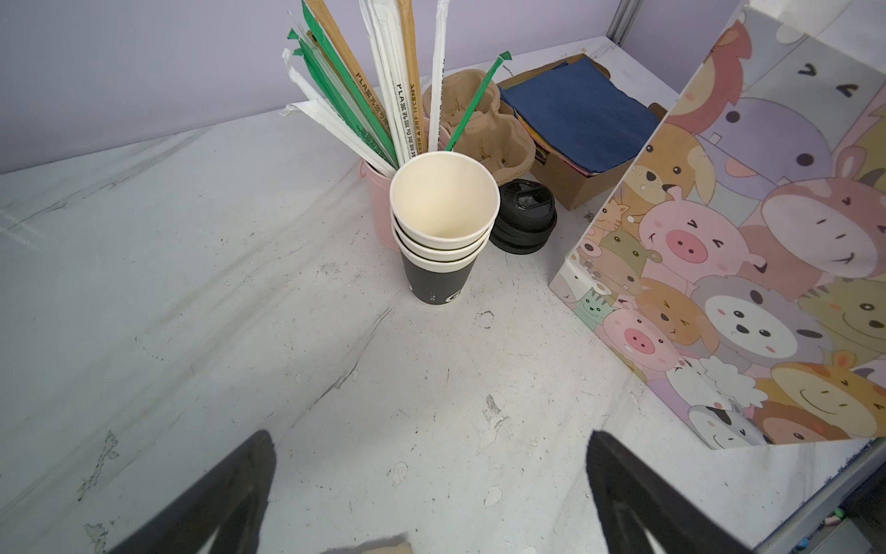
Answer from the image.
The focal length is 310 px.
How far does the hand have to reach forward to get level with the cartoon-print paper gift bag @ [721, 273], in inches? Answer: Projected onto the approach axis, the distance from the fingertips to the cartoon-print paper gift bag comes to 4.9 inches.
Lateral offset direction of the cartoon-print paper gift bag relative to the TCP: left or right? Answer: In the photo, the cartoon-print paper gift bag is found to the right of the gripper.
